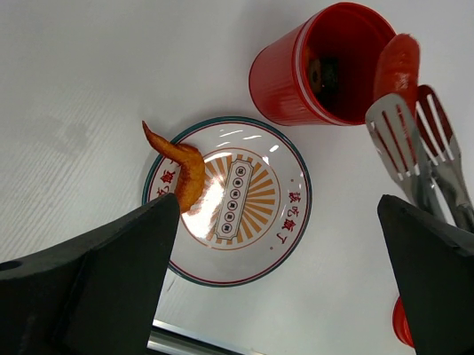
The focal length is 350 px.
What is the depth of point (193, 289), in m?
0.41
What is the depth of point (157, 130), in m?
0.39
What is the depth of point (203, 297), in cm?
42.0
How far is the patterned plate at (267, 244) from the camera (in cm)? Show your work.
Real size ≈ 19.9 cm
Opposite edges: (239, 284), (243, 117)
Apparent size = √((243 - 239)² + (284 - 117)²) = 167 px
Depth = focal length · real size / apparent size = 350 · 19.9 / 167 = 41.7 cm
